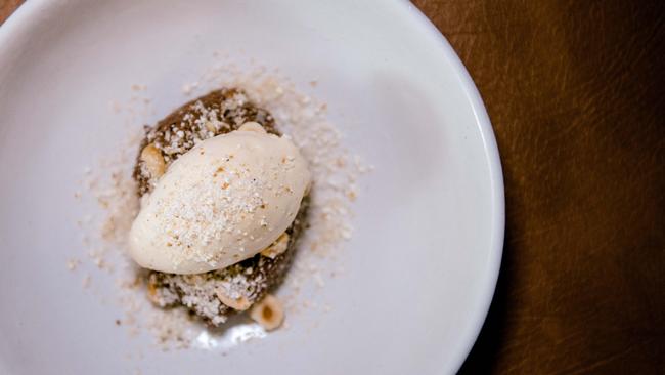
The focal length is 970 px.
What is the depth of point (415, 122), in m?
0.38
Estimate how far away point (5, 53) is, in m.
0.35
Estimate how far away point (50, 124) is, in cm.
38.1
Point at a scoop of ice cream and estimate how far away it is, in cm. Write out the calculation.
Location: (221, 203)
Opposite edges: (133, 258), (297, 152)
Span in the image = sqrt((297 - 133)**2 + (258 - 152)**2) = 195 px
True span ~ 7.5 cm
Distance = focal length * true span / span in the image = 970 * 7.5 / 195 = 37.3 cm
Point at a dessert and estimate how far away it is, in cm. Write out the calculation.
Location: (219, 208)
Opposite edges: (215, 325), (221, 89)
Span in the image = sqrt((221 - 215)**2 + (325 - 89)**2) = 236 px
True span ~ 9.2 cm
Distance = focal length * true span / span in the image = 970 * 9.2 / 236 = 37.8 cm
